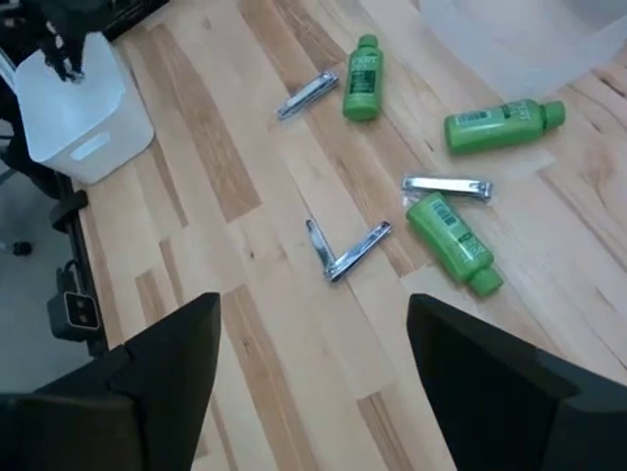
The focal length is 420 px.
In this image, which is closer: the point at (x=260, y=29) or the point at (x=549, y=305)?
A: the point at (x=549, y=305)
B: the point at (x=260, y=29)

A

Is the point at (x=244, y=207) nearer to the camera than the point at (x=427, y=322), or the other way round?
A: the point at (x=427, y=322)
B: the point at (x=244, y=207)

A

Does the gap between the lens and the point at (x=550, y=198) exceed 20 centimetres?
A: Yes
B: No

A

